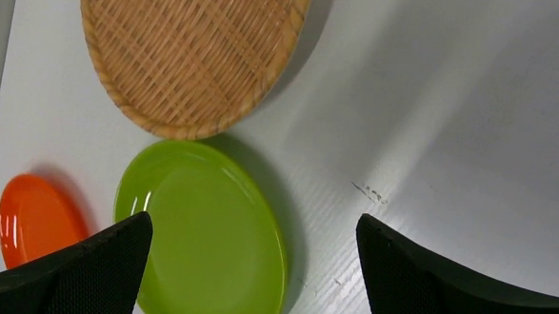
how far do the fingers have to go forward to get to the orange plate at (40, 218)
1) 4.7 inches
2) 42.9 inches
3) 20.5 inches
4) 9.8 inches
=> 1)
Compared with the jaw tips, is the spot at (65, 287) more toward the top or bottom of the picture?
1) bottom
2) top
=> 1)
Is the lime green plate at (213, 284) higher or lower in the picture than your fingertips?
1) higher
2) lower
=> 2)
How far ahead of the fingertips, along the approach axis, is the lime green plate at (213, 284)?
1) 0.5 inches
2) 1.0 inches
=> 2)
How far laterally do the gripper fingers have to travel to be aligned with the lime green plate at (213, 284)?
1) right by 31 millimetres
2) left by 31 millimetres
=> 2)
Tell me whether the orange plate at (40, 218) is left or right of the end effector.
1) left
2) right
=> 1)
